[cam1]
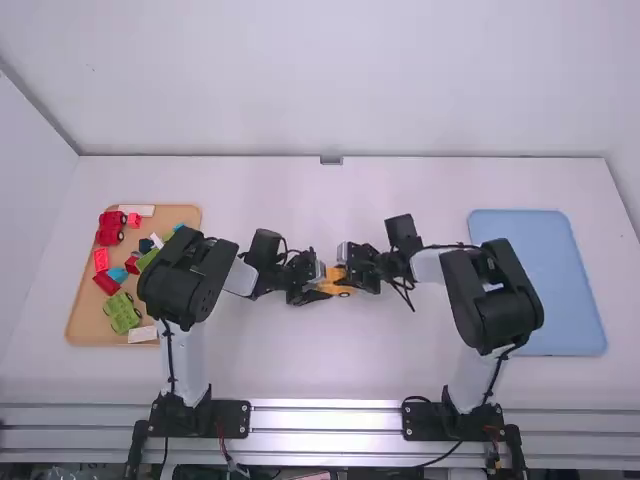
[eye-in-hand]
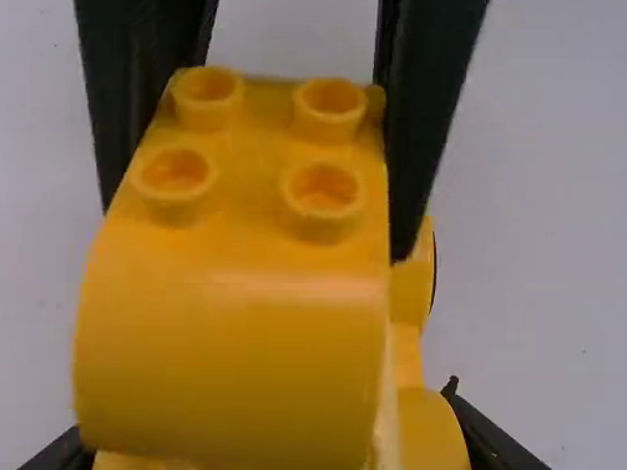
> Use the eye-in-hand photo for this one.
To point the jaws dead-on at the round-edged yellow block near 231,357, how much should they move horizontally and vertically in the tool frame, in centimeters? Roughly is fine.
Left: 1 centimetre; up: 4 centimetres
